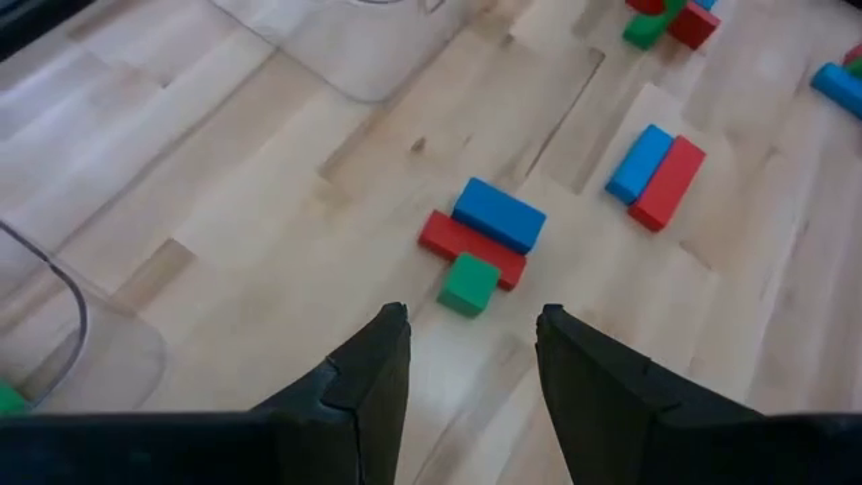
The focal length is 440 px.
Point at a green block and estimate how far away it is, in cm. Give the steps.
Position in the image: (474, 275)
Opposite edges: (456, 311), (482, 261)
Size in pixels = √((482 − 456)² + (311 − 261)²) = 56 px
Physical size ≈ 3.8 cm
Depth = focal length × physical size ÷ size in pixels = 440 × 3.8 ÷ 56 = 29.9 cm
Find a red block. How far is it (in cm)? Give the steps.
Position in the image: (447, 237)
Opposite edges: (424, 225), (521, 276)
Size in pixels = √((521 − 424)² + (276 − 225)²) = 110 px
Physical size ≈ 7.5 cm
Depth = focal length × physical size ÷ size in pixels = 440 × 7.5 ÷ 110 = 30.0 cm
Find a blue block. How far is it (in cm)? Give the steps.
Position in the image: (489, 209)
Opposite edges: (461, 196), (537, 236)
Size in pixels = √((537 − 461)² + (236 − 196)²) = 86 px
Physical size ≈ 5.9 cm
Depth = focal length × physical size ÷ size in pixels = 440 × 5.9 ÷ 86 = 30.2 cm
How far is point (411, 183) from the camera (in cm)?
32.9
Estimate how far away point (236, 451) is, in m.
0.036
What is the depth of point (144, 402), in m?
0.252
